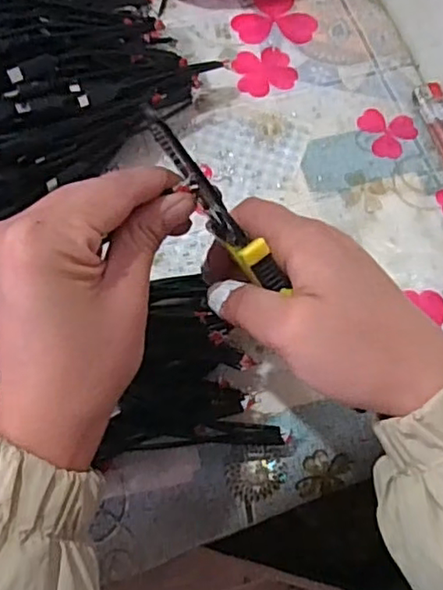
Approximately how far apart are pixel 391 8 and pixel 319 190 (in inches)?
7.04

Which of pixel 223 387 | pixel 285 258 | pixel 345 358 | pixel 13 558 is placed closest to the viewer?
pixel 13 558

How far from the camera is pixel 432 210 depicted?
41.7 centimetres

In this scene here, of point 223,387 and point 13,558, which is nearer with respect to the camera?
point 13,558

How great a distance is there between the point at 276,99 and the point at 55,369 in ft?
0.966

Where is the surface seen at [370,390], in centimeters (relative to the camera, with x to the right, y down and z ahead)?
(5.9, 3.8, 24.7)

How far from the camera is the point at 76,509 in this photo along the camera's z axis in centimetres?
24.1

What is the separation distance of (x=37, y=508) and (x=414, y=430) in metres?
0.147

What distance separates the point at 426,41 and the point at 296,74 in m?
0.097

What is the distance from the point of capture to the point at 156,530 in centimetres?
34.2

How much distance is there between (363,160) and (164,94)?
0.145m

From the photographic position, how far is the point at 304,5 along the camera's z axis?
481 millimetres

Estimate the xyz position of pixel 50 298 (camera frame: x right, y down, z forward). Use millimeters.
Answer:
(-62, 1, 223)

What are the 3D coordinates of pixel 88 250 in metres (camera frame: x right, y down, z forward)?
(-0.050, -0.017, 0.230)

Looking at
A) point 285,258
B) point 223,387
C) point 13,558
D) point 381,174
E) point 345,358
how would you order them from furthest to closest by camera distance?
point 381,174 > point 223,387 > point 285,258 > point 345,358 > point 13,558

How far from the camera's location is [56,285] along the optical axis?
0.223 meters

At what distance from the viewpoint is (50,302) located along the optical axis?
223mm

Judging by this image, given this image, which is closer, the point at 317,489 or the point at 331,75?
the point at 317,489

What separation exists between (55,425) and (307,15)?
385 mm

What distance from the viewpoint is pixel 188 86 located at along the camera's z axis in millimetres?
416

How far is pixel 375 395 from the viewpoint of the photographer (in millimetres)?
247

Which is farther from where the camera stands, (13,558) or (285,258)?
(285,258)

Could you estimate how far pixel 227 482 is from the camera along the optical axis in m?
0.350
